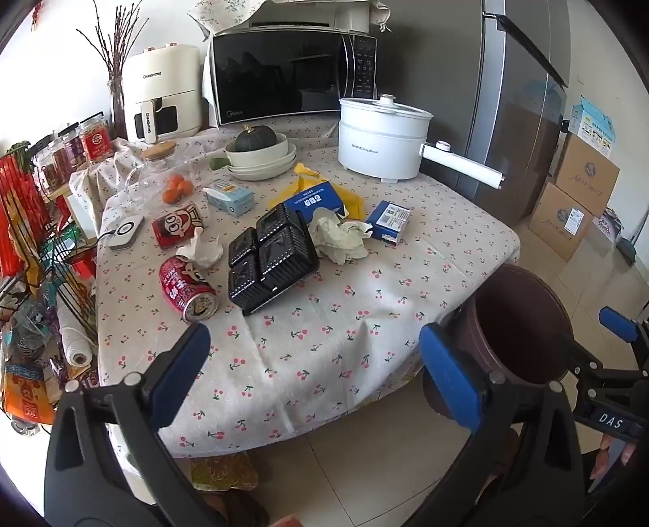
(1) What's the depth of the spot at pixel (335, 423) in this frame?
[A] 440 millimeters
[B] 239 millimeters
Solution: A
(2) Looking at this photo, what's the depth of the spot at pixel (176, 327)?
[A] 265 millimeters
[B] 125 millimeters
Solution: A
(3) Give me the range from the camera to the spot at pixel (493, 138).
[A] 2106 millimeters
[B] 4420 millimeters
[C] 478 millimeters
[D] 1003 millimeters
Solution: C
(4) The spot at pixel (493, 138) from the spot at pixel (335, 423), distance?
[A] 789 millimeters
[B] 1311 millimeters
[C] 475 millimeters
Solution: A
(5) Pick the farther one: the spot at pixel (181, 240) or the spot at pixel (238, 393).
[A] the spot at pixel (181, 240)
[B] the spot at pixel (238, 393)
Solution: A
